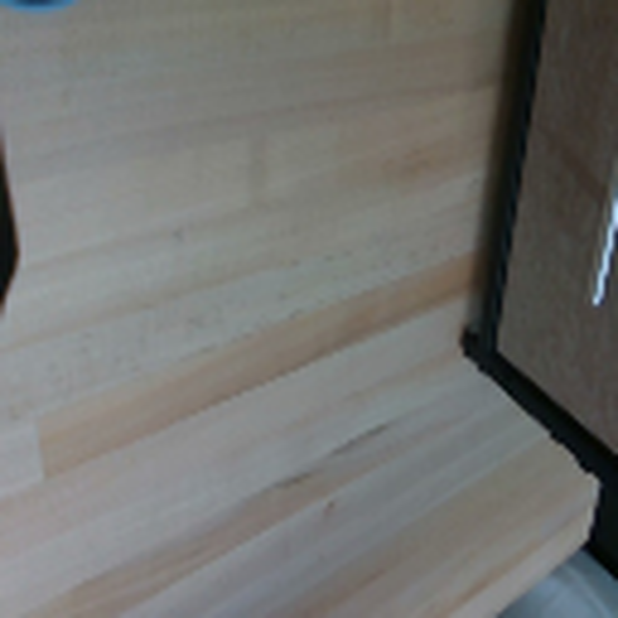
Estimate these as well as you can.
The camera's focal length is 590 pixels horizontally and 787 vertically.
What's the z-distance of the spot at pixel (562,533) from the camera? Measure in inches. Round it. 32 inches.
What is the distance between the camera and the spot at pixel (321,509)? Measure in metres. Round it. 0.54 metres.
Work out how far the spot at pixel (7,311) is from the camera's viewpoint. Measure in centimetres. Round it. 35 centimetres.
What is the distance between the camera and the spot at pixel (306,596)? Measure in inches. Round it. 22 inches.
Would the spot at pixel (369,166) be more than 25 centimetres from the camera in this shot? Yep.
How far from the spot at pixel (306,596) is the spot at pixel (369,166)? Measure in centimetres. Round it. 31 centimetres.
